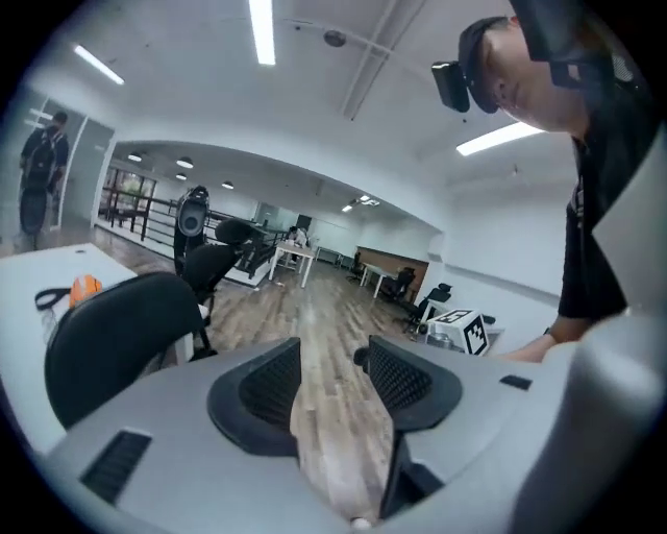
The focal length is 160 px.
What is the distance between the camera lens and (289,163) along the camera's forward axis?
2.21m

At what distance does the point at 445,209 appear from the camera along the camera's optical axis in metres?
2.94

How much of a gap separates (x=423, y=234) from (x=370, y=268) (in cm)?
198.5

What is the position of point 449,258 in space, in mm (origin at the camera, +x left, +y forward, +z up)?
(-2495, 2920, 82)

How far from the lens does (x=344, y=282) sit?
5.19 meters

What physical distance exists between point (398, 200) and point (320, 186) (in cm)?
308.0

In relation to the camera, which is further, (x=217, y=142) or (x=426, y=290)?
(x=426, y=290)

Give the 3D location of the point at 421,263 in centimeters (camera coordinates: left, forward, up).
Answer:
(-233.6, 384.1, -3.7)

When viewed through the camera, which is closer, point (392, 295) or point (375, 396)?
point (375, 396)

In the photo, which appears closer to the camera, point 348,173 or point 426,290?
point 348,173

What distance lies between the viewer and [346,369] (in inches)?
53.32

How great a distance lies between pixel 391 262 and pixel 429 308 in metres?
2.94

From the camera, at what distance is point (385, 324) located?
8.844ft

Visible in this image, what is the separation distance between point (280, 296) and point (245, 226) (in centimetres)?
206.6

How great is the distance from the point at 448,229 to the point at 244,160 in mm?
6338

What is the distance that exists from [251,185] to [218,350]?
5.18 m

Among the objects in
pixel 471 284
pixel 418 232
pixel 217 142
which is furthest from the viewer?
pixel 418 232

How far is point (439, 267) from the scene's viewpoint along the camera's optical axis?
319.2 cm

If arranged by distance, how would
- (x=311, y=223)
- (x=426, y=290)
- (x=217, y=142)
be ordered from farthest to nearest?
(x=311, y=223)
(x=426, y=290)
(x=217, y=142)

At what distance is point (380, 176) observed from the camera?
2547 millimetres

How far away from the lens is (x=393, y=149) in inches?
98.54

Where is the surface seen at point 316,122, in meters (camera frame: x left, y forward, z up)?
(0.294, 2.149, 2.387)

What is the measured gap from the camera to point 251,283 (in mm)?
2419
